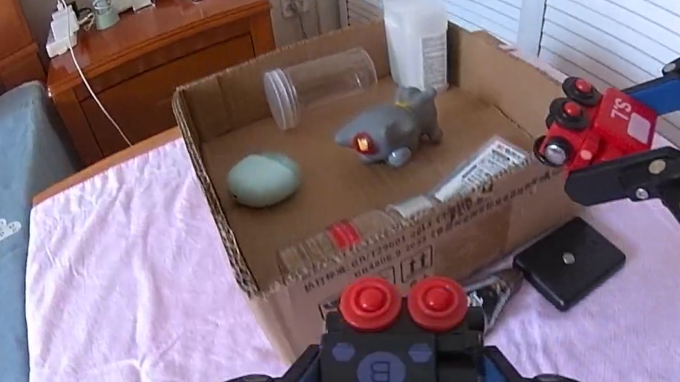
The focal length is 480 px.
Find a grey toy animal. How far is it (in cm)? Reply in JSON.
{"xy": [390, 130], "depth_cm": 31.3}
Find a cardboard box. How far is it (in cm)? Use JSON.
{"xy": [497, 95], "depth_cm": 39.4}
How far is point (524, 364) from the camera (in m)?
0.267
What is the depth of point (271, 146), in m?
0.388
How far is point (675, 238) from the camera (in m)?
0.327
